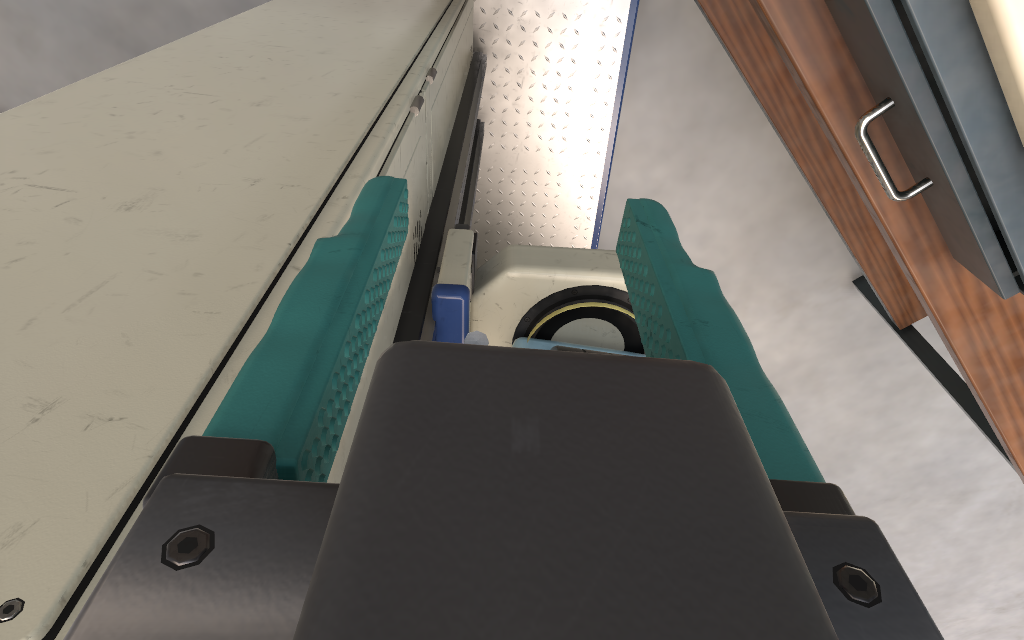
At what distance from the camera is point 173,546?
56mm

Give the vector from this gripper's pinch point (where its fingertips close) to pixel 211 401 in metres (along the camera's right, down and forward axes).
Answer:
(-0.095, 0.056, 0.015)

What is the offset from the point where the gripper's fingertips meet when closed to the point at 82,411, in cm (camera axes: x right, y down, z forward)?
(-12.8, 5.7, 0.5)

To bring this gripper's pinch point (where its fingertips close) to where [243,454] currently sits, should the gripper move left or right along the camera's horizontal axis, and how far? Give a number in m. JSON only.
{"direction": "left", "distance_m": 0.036}

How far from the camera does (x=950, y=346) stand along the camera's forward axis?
75.5 cm

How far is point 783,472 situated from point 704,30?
150.0cm

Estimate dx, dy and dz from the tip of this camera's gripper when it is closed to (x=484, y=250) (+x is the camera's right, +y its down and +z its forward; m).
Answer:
(-0.073, -0.151, 1.347)

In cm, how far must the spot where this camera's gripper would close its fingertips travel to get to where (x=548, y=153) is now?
124.9

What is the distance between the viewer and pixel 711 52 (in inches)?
54.18

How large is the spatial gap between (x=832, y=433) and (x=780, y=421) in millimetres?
2376

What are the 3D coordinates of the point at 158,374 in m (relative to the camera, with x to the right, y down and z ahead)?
(-0.113, 0.017, 0.185)

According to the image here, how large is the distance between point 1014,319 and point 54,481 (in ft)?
3.093

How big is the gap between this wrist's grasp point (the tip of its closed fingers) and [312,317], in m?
0.078

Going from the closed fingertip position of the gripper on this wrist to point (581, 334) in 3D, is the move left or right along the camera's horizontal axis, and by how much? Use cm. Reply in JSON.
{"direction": "right", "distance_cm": 6.6}

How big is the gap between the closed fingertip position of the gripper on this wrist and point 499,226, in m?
1.322

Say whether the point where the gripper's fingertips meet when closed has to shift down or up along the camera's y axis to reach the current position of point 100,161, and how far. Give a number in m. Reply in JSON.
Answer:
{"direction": "up", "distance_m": 0.057}

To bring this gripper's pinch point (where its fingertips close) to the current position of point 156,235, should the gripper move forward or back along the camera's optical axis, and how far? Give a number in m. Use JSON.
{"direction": "forward", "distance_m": 0.090}

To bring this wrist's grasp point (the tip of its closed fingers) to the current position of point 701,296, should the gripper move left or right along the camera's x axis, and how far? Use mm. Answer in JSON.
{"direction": "right", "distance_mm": 39}

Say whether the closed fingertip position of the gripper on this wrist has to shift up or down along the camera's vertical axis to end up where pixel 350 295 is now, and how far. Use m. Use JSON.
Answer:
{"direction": "down", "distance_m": 0.025}

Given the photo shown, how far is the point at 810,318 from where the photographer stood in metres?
1.832
